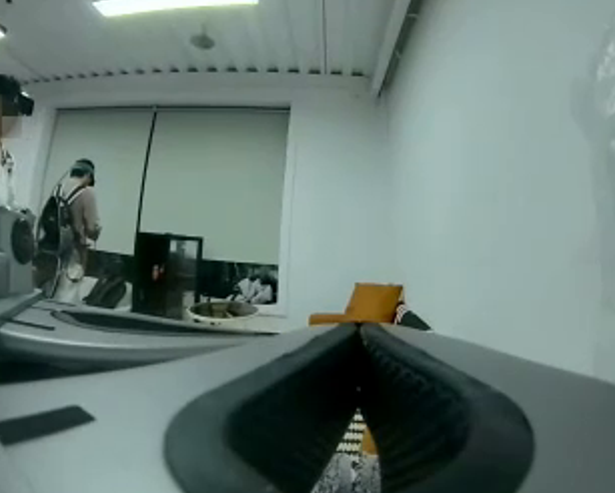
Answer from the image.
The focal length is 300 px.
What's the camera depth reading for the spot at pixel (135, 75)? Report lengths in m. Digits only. 3.15
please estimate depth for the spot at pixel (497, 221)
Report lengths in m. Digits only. 0.90
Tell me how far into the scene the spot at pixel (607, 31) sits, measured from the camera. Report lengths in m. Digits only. 0.14
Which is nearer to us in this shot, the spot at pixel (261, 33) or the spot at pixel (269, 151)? spot at pixel (261, 33)
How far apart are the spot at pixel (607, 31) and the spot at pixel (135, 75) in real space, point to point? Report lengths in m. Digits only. 4.26
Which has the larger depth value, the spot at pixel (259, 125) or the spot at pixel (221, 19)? spot at pixel (259, 125)
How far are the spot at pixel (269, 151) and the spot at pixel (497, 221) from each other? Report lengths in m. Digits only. 2.70
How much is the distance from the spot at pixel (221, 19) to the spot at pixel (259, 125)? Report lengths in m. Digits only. 1.23
